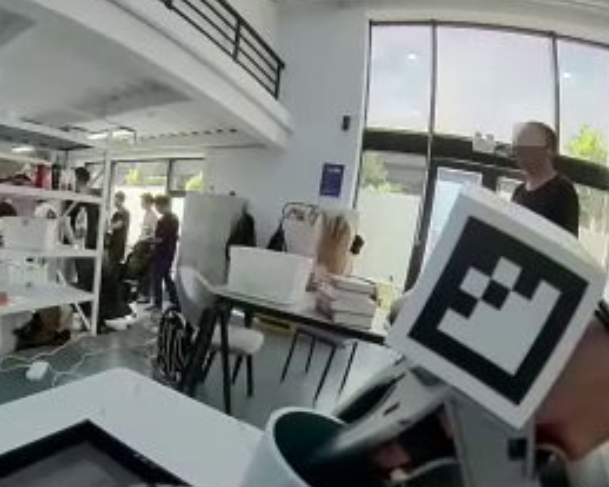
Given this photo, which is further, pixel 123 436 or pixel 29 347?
pixel 29 347

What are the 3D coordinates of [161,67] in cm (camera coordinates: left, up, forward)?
(107.1, 153.4, 275.8)

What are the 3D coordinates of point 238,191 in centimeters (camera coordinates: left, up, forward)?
(96.3, 80.5, 550.5)

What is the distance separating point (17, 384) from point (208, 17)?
159.72 inches

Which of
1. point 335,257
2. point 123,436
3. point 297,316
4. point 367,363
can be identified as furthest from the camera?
point 335,257

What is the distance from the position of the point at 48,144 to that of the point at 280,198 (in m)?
3.494

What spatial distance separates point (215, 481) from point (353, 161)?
5097 millimetres

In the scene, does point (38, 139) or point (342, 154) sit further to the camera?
point (342, 154)

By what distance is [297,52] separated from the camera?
5400 millimetres

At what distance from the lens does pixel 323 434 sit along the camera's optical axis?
212 millimetres

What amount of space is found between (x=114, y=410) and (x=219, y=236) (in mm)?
4908

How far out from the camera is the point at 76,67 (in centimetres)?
298.5

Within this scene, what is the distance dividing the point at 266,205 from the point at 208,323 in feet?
12.650

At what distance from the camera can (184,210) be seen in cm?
532.8

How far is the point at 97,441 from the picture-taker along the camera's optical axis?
0.982 feet

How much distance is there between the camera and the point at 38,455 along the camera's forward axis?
243mm

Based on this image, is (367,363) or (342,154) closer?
(367,363)

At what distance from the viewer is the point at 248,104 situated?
418.3 centimetres

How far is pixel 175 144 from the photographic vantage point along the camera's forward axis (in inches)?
224.32

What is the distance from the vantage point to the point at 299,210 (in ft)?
16.834

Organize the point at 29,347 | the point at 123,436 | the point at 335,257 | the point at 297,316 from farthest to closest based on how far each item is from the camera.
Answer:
the point at 335,257 > the point at 29,347 > the point at 297,316 > the point at 123,436

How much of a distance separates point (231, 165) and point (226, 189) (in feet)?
1.227

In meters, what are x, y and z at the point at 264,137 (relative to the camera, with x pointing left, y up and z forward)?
(0.473, 1.411, 4.851)
